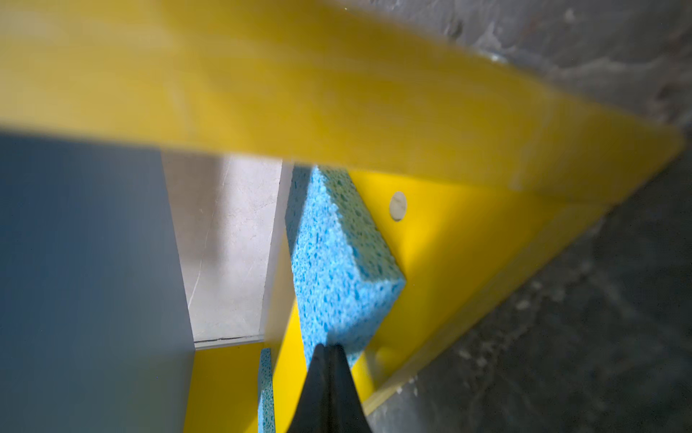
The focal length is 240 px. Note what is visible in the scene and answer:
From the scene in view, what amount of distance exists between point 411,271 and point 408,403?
52 mm

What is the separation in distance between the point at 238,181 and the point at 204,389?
0.33 metres

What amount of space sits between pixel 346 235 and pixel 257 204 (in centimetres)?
43.7

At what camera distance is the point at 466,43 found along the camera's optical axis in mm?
71

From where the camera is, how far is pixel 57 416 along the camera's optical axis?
10.3 cm

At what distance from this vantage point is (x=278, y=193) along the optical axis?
489 millimetres

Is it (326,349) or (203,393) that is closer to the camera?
(326,349)

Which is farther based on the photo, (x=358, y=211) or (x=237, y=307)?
(x=237, y=307)

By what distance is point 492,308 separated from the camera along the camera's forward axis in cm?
6.3

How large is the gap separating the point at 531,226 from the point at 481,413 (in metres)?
0.05

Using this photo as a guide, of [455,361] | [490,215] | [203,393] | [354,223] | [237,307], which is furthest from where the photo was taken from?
[237,307]

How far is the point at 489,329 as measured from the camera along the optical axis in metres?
0.06

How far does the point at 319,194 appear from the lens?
0.11 meters

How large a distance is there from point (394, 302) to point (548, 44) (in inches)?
2.86

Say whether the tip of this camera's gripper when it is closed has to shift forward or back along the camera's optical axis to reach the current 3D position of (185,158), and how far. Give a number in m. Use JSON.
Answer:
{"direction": "forward", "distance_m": 0.315}

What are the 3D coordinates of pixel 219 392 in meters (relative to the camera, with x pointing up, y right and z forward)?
(-0.269, -0.181, 0.399)

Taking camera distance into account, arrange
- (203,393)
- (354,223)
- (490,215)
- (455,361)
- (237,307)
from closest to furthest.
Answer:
(490,215) < (455,361) < (354,223) < (203,393) < (237,307)

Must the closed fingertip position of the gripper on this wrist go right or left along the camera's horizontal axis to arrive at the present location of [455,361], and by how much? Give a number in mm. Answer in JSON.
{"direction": "right", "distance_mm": 38}

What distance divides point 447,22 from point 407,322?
90 millimetres

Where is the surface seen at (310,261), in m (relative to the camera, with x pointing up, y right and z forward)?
(-0.021, -0.010, 0.121)

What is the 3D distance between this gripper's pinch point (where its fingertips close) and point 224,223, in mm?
467

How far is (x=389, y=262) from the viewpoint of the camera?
3.19 inches

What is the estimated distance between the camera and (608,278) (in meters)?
0.04

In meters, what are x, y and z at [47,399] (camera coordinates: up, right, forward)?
(-0.069, -0.114, 0.098)

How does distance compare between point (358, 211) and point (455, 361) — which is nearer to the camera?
point (455, 361)

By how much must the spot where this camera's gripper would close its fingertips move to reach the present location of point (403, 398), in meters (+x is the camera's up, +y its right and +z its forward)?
(-0.015, 0.029, 0.000)

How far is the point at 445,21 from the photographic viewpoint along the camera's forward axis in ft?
0.26
